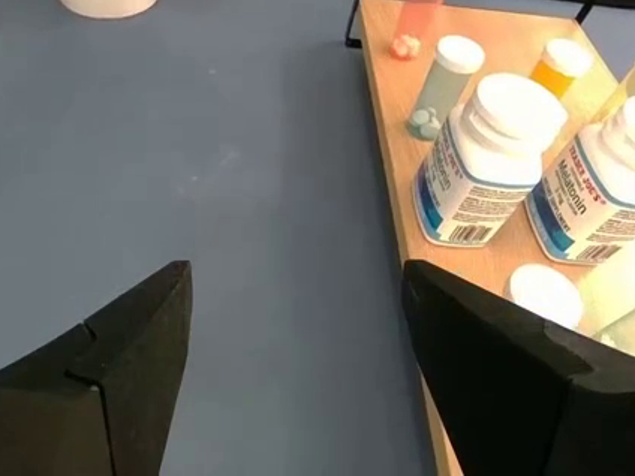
> Should a centred tool travel towards or away from the left side of the frame to grab the white cap at (541,291)?
(1) towards (2) away from
2
> With pixel rows counted downward from the top edge, which has the smaller row number, the small bottle at (457,62) or the white-capped medicine bottle at (481,169)?
(1) the small bottle (2) the white-capped medicine bottle
1
> If the camera had to face the white cap at (541,291) squarely, which way would it rotate, left or right?
(1) right (2) left
1
